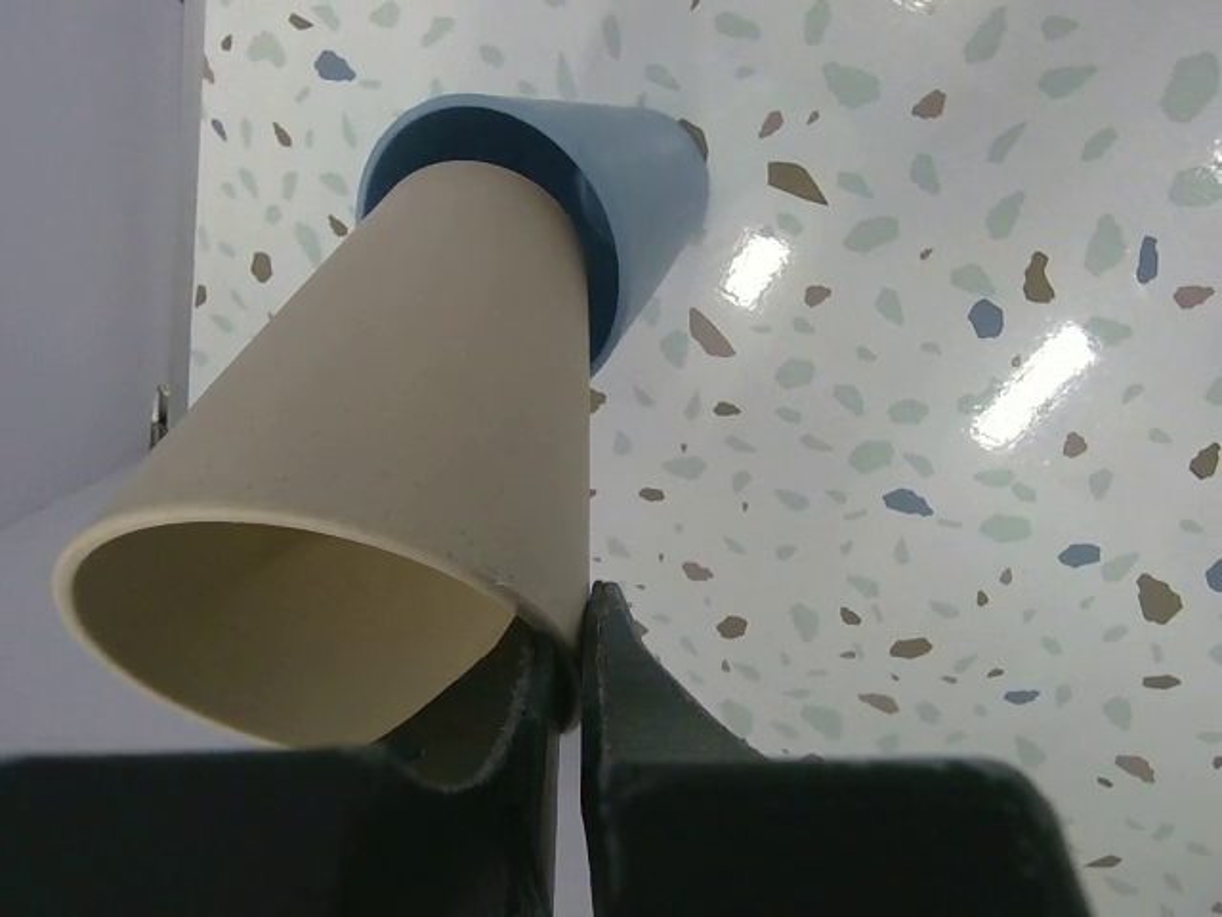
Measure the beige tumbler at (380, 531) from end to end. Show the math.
Actual size ≈ 11.6 cm
Opposite edges: (210, 720), (585, 306)
Size in the image = √((585 − 210)² + (720 − 306)²) = 559 px
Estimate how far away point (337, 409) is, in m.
0.111
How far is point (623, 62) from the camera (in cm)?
29.1
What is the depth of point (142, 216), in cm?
42.4
